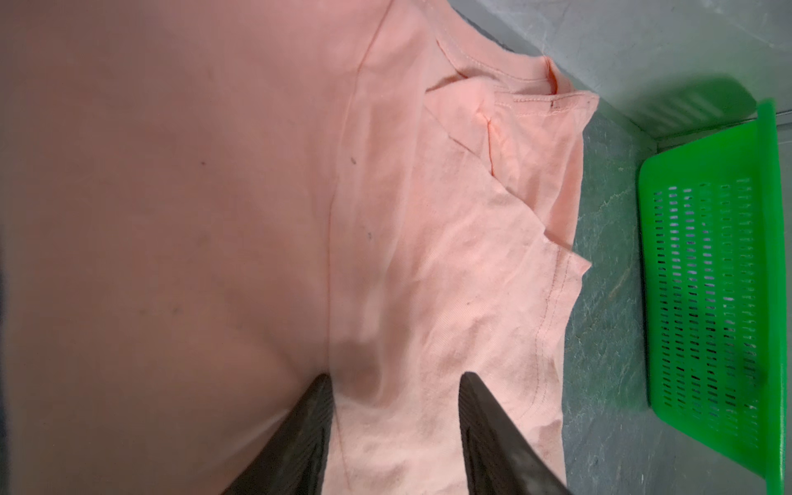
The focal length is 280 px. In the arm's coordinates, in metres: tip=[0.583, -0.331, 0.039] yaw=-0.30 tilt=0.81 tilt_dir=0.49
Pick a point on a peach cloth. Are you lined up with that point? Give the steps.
Peach cloth: at (290, 182)
Spot straight below the gripper: (371, 381)
Gap right in the picture ≈ -0.031 m
Gap up in the picture ≈ 0.068 m
Picture right, in the arm's axes = (cos(yaw), sin(yaw)) = (cos(-0.30), sin(-0.30)) = (0.955, -0.296)
Picture up, in the arm's axes = (-sin(yaw), cos(yaw)) = (0.296, 0.955)
Move = gap right × picture right + gap up × picture up = -0.031 × (0.955, -0.296) + 0.068 × (0.296, 0.955) = (-0.009, 0.074) m
Goal = tip + move = (0.583, -0.331) + (-0.009, 0.074) = (0.574, -0.257) m
Length of the move = √((-0.009)² + 0.074²) = 0.075 m
Lined up (within 0.02 m)? 0.075 ≥ 0.02, so no
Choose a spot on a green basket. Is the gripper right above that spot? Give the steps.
Green basket: at (710, 184)
Spot straight below the gripper: (371, 381)
Gap right in the picture ≈ 0.351 m
Gap up in the picture ≈ 0.108 m
Picture right, in the arm's axes = (cos(yaw), sin(yaw)) = (cos(-0.30), sin(-0.30)) = (0.955, -0.296)
Picture up, in the arm's axes = (-sin(yaw), cos(yaw)) = (0.296, 0.955)
Move = gap right × picture right + gap up × picture up = 0.351 × (0.955, -0.296) + 0.108 × (0.296, 0.955) = (0.367, -0.001) m
Goal = tip + move = (0.583, -0.331) + (0.367, -0.001) = (0.950, -0.332) m
Length of the move = √(0.367² + (-0.001)²) = 0.367 m
Lined up (within 0.02 m)? 0.367 ≥ 0.02, so no
